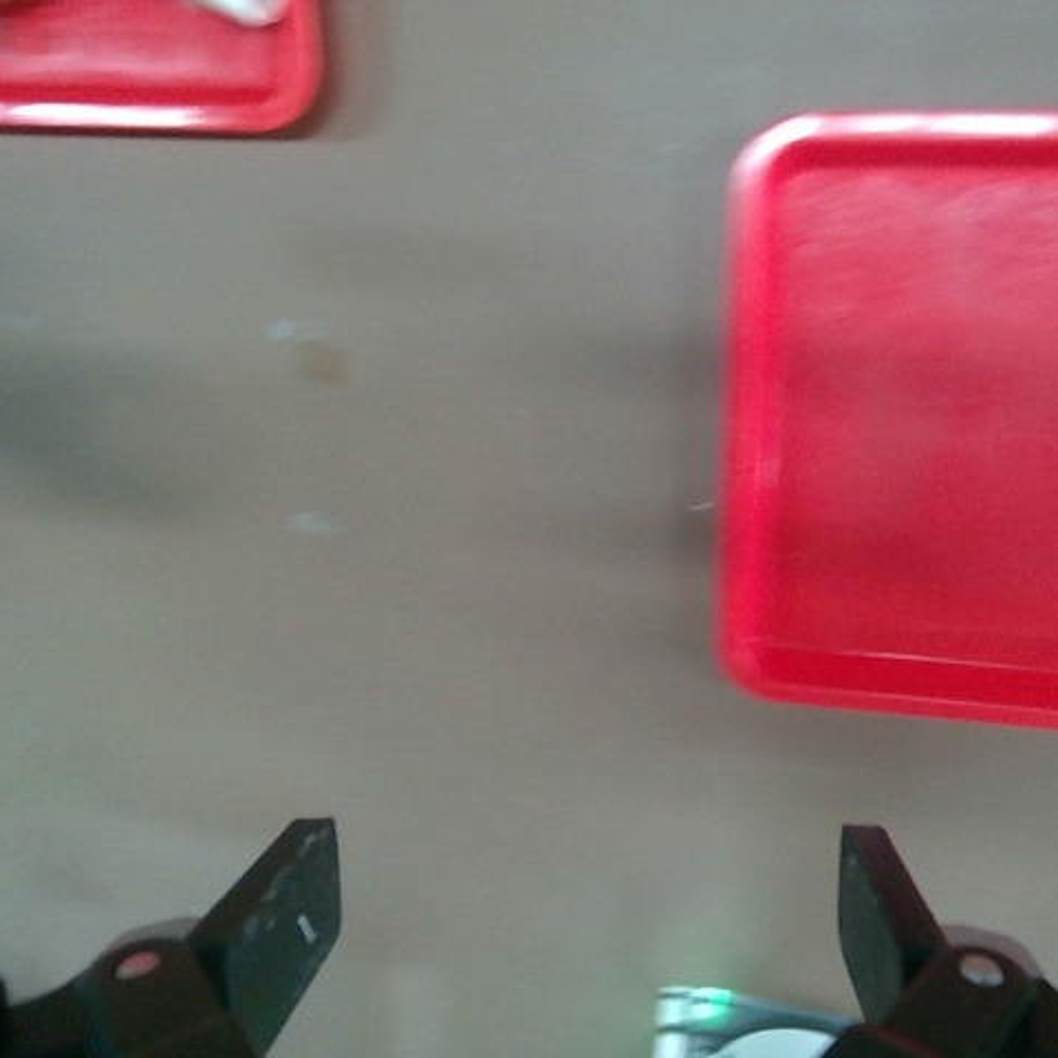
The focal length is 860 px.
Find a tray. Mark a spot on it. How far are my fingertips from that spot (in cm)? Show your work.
Where the fingertips would meet: at (597, 843), depth ≈ 16.4 cm
Tray: at (1008, 318), depth ≈ 45.5 cm
Ahead = object depth - fingertip depth = 45.5 - 16.4 = 29.1 cm
Right of the fingertips ≈ 20.1 cm
Down from the fingertips ≈ -17.5 cm
Straight-line distance = √(ahead² + right² + down²) = √(29.1² + 20.1² + (-17.5)²) = 39.5 cm
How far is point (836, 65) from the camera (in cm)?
42.9
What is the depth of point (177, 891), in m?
0.748
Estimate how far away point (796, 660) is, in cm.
54.2
